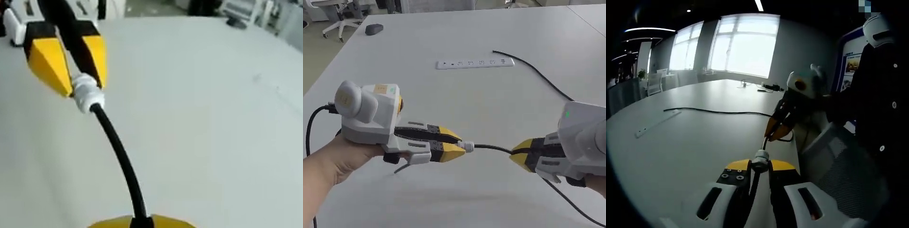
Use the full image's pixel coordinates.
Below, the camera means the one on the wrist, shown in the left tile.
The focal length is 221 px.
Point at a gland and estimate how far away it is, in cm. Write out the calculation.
Location: (89, 98)
Endpoints: (73, 98), (99, 87)
Span in the image = √((99 − 73)² + (98 − 87)²) = 28 px
Physical span ≈ 2.0 cm
Distance from the camera = focal length × physical span / span in the image = 221 × 2.0 / 28 = 15.8 cm
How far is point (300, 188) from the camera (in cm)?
24.5
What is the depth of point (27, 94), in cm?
35.1
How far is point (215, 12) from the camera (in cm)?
311.0
